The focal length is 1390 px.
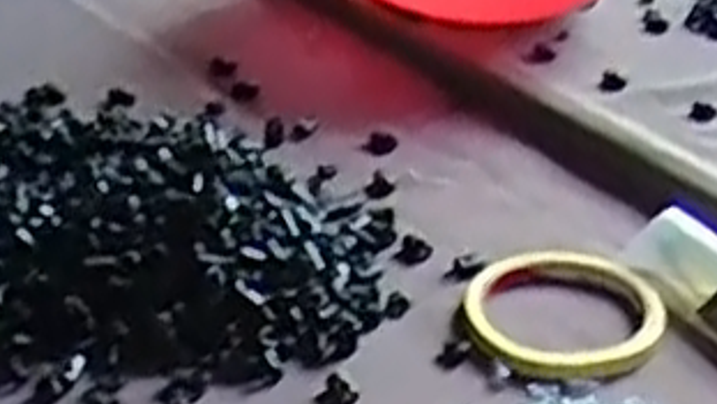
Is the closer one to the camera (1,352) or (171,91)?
(1,352)

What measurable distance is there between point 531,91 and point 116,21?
282mm

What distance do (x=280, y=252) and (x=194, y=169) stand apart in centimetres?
5.9

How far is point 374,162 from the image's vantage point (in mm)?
777

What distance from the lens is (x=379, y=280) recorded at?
0.67 m

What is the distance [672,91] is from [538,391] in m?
0.32

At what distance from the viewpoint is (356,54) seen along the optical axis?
3.136 ft

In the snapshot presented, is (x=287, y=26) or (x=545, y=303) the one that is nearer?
(x=545, y=303)

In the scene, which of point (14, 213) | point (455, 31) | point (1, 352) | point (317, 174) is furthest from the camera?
point (455, 31)

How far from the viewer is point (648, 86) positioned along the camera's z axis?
85.8cm

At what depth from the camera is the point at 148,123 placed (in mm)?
765

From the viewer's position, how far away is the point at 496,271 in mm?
675

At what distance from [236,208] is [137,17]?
1.049 ft

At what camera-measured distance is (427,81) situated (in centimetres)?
90.9

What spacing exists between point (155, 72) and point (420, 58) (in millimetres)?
174

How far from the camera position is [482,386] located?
605 millimetres

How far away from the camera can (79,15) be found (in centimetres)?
93.6

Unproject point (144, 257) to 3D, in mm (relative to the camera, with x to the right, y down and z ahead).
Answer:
(-94, 24, 615)

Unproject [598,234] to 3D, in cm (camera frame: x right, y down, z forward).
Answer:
(12.7, 1.7, 73.1)

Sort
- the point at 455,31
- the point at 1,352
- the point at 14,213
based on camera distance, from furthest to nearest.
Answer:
the point at 455,31
the point at 14,213
the point at 1,352

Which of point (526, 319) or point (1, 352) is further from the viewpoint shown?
point (526, 319)

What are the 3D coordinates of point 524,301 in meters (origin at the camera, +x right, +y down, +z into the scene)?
(0.080, 0.048, 0.672)

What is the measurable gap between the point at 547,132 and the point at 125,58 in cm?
26.7
